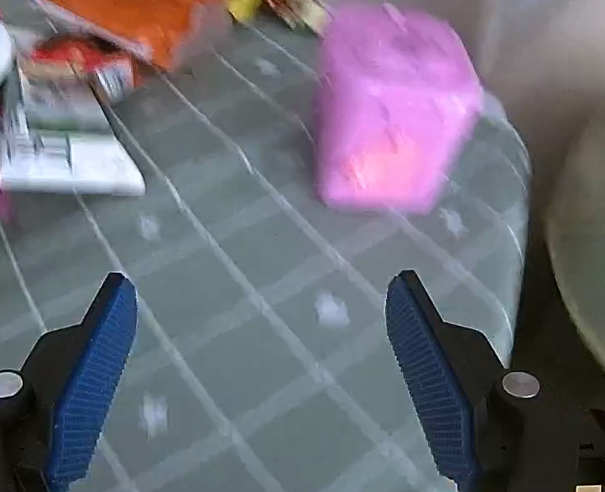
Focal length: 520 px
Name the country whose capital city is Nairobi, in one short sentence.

Nairobi is the capital of Kenya.

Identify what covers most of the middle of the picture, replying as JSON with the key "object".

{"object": "tablecloth"}

How do pixel [197, 257] and pixel [523, 75] compare, which is closer to the camera?

Pixel [197, 257].

Checking: how far is the pink box at pixel [390, 112] from my camera right now? No need to be exact. Write numbers in words.

Twenty-four centimetres.

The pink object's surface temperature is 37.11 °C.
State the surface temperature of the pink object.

37.11 °C

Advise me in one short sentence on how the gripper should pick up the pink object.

Center the open fingers around its sides and close gently so it isn't crushed or tipped over.

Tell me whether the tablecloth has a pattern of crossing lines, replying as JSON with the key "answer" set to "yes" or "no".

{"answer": "yes"}

